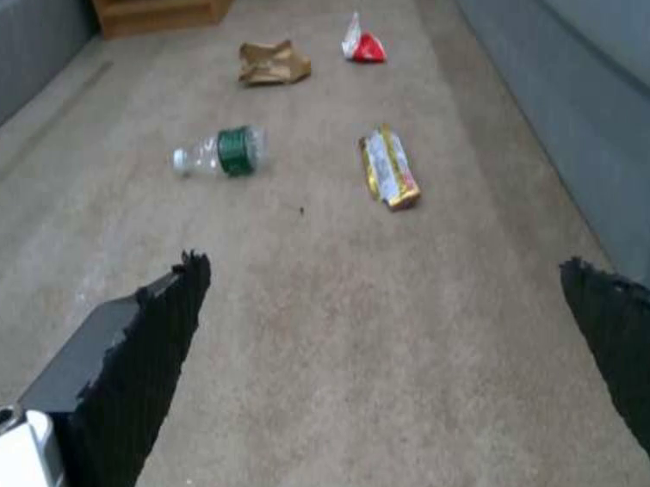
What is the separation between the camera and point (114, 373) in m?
0.076

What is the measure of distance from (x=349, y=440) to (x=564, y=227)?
403 millimetres

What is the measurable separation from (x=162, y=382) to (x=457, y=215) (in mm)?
603

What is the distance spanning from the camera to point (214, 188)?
0.788m

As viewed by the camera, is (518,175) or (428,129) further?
(428,129)

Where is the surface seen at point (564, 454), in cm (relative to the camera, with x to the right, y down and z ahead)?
(23.1, 15.3, 38.1)

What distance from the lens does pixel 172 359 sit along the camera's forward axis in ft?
0.318

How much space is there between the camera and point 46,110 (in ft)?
3.781

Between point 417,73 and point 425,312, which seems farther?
point 417,73

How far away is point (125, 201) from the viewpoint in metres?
0.797

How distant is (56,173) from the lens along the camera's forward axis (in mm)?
910

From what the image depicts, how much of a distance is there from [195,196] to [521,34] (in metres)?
0.655

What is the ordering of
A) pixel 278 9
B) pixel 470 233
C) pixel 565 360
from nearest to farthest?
pixel 565 360, pixel 470 233, pixel 278 9

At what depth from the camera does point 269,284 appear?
596 mm

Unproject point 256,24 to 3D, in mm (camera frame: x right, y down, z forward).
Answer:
(-226, -552, 1456)

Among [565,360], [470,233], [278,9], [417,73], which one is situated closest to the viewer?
[565,360]

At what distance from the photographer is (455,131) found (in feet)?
2.673

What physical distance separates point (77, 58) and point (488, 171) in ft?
4.415

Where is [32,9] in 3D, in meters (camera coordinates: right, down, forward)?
(-0.821, -0.493, 1.258)

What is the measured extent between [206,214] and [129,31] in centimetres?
106.0

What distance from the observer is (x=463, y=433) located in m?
0.410

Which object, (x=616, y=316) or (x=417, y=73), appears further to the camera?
(x=417, y=73)

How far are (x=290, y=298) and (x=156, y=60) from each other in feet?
3.252
